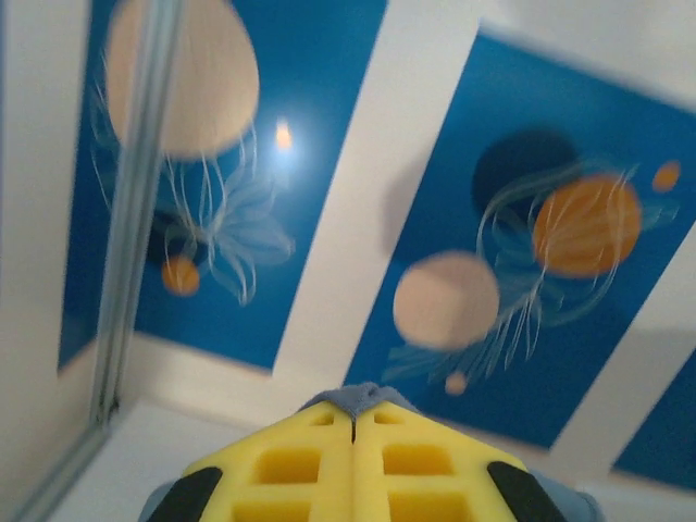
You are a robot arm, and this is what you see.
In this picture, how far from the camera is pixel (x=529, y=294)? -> 68.5 centimeters
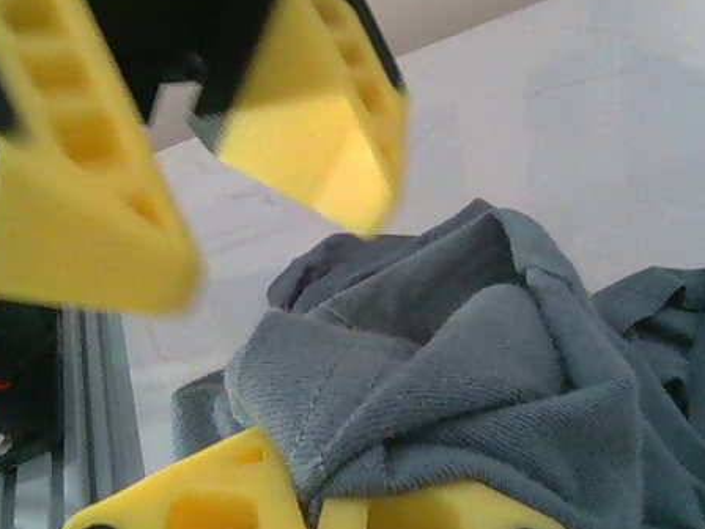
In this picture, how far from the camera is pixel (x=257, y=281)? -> 44.9 centimeters
